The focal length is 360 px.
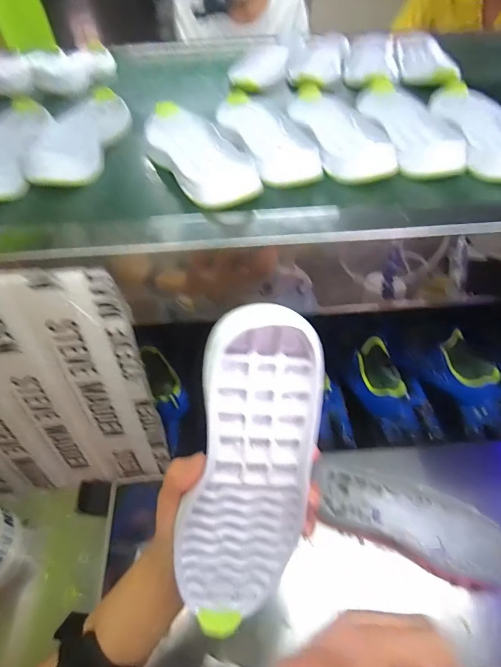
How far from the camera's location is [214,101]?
1.611ft

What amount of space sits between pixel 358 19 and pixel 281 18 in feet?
1.265

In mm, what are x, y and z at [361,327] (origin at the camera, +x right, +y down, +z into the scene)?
(192, -11, 619)

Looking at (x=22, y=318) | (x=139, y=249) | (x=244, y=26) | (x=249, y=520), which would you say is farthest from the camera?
(x=244, y=26)

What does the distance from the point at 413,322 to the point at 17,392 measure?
1.938 feet

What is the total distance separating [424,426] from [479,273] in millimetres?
346

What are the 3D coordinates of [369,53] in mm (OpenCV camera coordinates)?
(208, -491, 627)

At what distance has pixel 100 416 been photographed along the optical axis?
0.405 meters

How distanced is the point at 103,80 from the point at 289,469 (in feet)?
2.417

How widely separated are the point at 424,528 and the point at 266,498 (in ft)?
0.993

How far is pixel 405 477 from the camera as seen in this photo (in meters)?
0.486

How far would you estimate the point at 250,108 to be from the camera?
465 millimetres

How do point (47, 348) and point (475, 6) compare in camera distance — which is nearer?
point (47, 348)

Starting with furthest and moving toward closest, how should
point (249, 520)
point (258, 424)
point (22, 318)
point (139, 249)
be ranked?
point (22, 318) → point (139, 249) → point (249, 520) → point (258, 424)

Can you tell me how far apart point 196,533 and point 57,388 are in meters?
0.222

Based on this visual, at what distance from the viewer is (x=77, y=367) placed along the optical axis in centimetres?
35.5

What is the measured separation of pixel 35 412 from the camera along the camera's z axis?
0.396m

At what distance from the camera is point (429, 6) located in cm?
115.8

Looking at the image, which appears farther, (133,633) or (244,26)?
(244,26)

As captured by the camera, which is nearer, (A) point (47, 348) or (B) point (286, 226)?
(B) point (286, 226)

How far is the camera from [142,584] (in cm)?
26.6

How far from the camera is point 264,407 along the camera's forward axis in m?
0.225

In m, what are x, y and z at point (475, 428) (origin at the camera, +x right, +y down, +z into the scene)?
(0.369, 0.156, 0.587)
